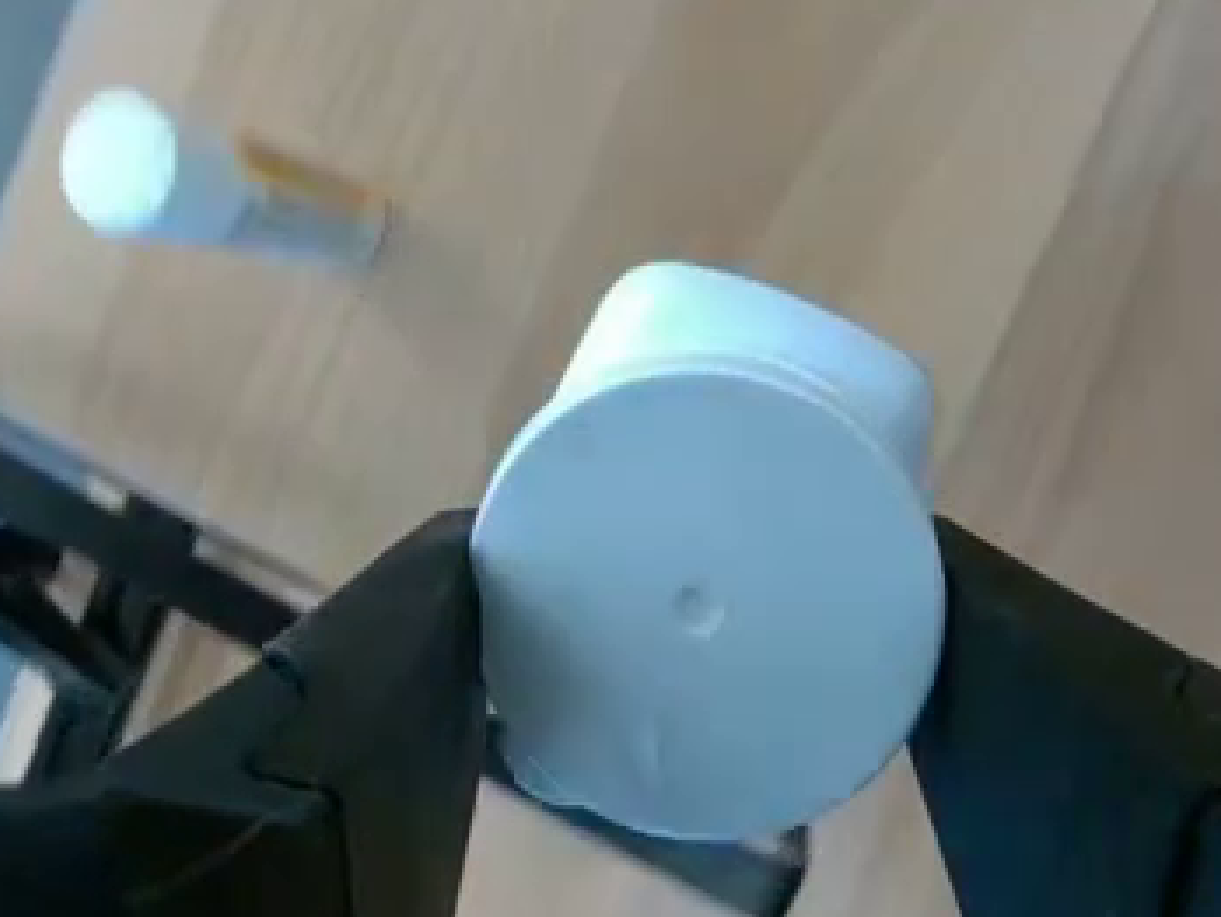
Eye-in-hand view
[INFO] camera depth of the small white-capped bottle @ column 166, row 183: 0.151m
[INFO] the small white-capped bottle @ column 166, row 183 aperture needed: 0.016m
